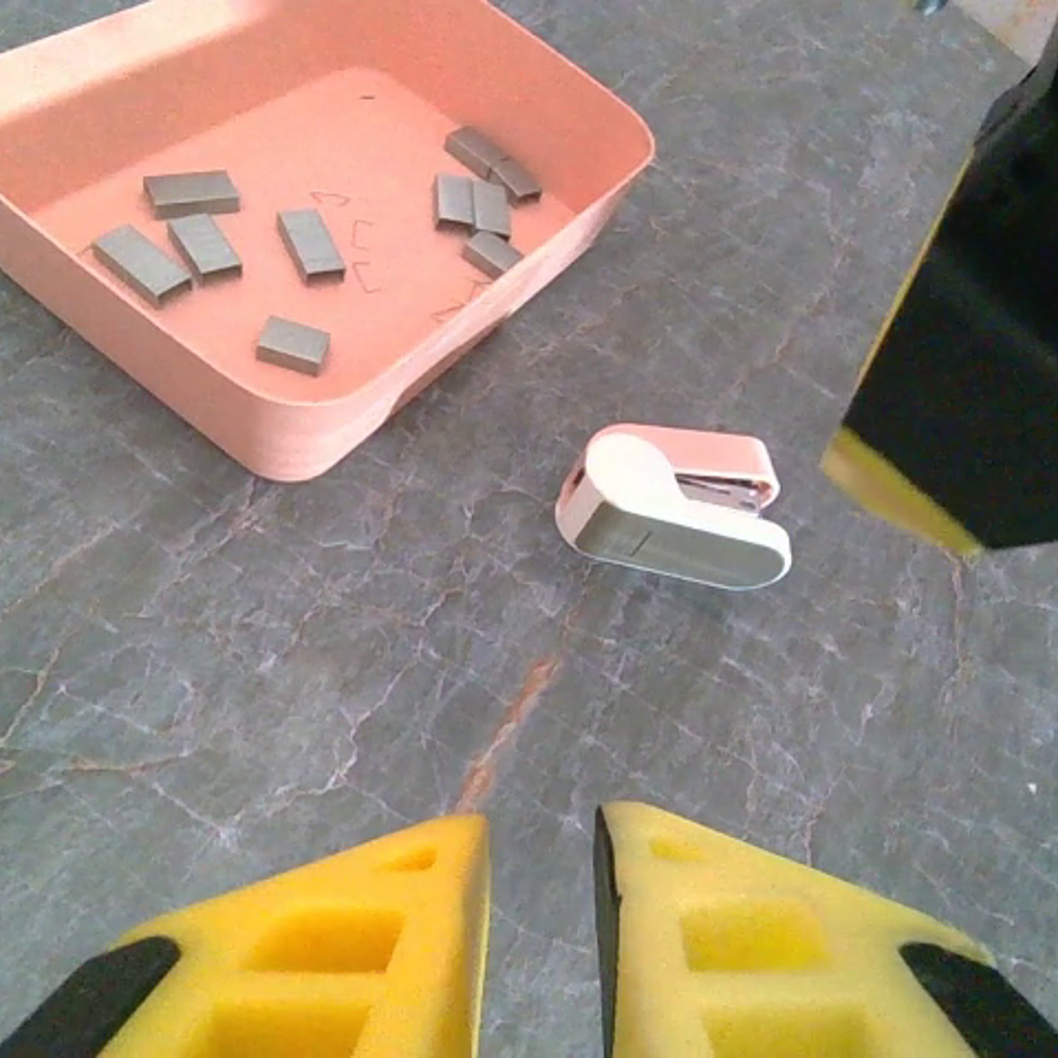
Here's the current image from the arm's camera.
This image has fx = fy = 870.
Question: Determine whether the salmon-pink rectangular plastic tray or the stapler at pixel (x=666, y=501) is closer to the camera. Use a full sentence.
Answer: Weighing the salmon-pink rectangular plastic tray against the stapler at pixel (x=666, y=501) for camera distance, the nearer is the stapler.

